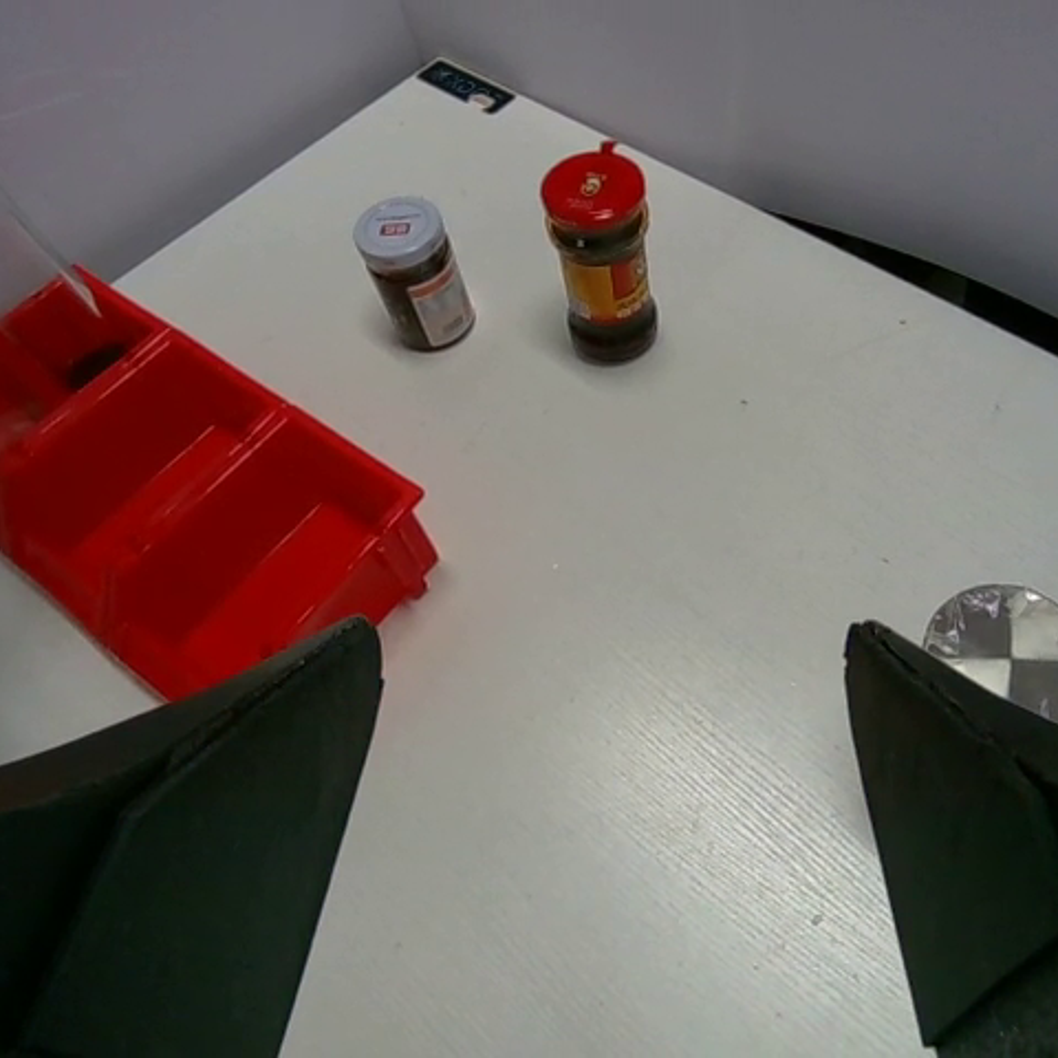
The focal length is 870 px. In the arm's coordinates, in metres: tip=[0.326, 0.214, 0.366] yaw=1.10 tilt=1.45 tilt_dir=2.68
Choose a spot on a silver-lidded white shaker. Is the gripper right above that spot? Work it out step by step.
Silver-lidded white shaker: at (1012, 649)
Going straight down, the gripper lands at: (685, 936)
Offset right in the image ≈ 0.139 m
Offset up in the image ≈ 0.084 m
Image right, in the arm's axes = (cos(yaw), sin(yaw)) = (cos(1.10), sin(1.10)) = (0.454, 0.891)
Image up, in the arm's axes = (-sin(yaw), cos(yaw)) = (-0.891, 0.454)
Move = offset right · image right + offset up · image up = 0.139 · (0.454, 0.891) + 0.084 · (-0.891, 0.454) = (-0.012, 0.162) m
Target = tip + move = (0.326, 0.214) + (-0.012, 0.162) = (0.314, 0.376) m
Length of the move = √((-0.012)² + 0.162²) = 0.162 m
Lined up (within 0.02 m)? 0.162 ≥ 0.02, so no
